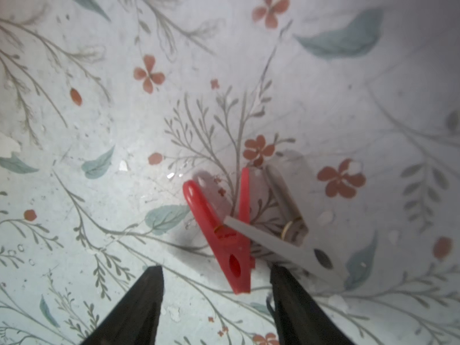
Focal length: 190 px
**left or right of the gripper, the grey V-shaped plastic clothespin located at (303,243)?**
right

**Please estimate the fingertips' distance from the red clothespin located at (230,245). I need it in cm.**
2

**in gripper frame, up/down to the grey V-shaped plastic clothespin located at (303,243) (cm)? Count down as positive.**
-3

